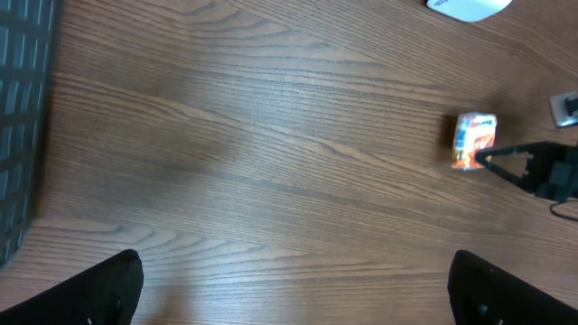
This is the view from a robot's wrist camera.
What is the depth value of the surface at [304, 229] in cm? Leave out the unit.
41.8

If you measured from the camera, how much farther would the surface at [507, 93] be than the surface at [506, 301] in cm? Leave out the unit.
39.0

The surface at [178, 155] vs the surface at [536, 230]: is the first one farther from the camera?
No.

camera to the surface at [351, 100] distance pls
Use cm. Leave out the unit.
39.7

